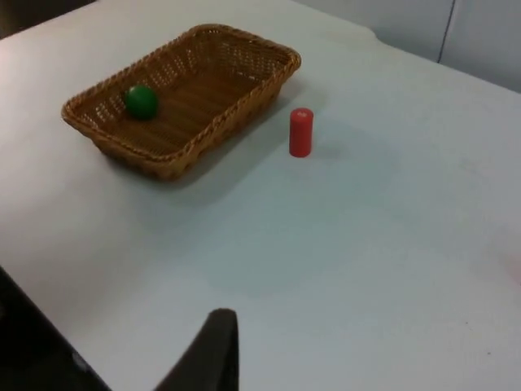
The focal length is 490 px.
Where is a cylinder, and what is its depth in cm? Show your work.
Pixel: (300, 133)
Endpoints: (299, 157), (302, 108)
Apparent size = sqrt((302 - 299)^2 + (157 - 108)^2) = 49 px
Actual size ≈ 6.7 cm
Distance = focal length * actual size / apparent size = 490 * 6.7 / 49 = 67.0 cm
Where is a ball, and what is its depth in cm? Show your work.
Pixel: (140, 101)
Endpoints: (141, 85), (141, 120)
Apparent size = 120 - 85 = 35 px
Actual size ≈ 4.7 cm
Distance = focal length * actual size / apparent size = 490 * 4.7 / 35 = 65.8 cm
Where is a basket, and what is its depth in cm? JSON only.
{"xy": [204, 138], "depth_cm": 59.4}
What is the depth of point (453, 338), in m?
0.466
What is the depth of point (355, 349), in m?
0.460
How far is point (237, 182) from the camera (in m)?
0.624
